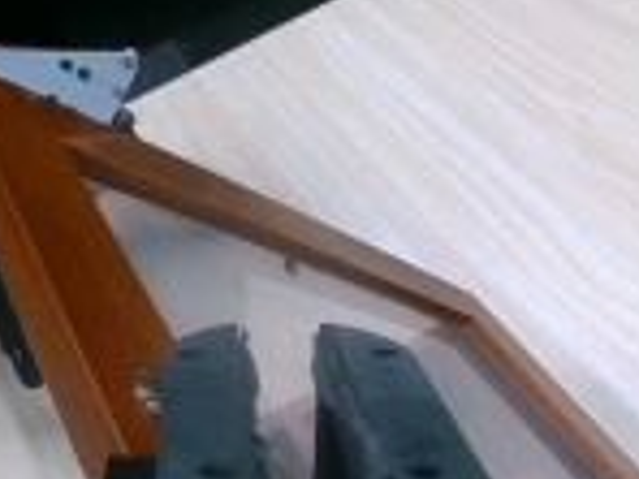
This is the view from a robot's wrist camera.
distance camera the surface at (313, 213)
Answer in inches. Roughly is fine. Depth: 18 in.
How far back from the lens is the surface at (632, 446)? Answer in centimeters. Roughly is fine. The depth is 34 cm.
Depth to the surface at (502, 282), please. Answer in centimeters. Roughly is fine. Around 40 cm.
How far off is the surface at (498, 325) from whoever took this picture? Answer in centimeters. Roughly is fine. Close to 35 cm.
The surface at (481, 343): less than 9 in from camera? no
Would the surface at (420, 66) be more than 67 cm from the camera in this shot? no
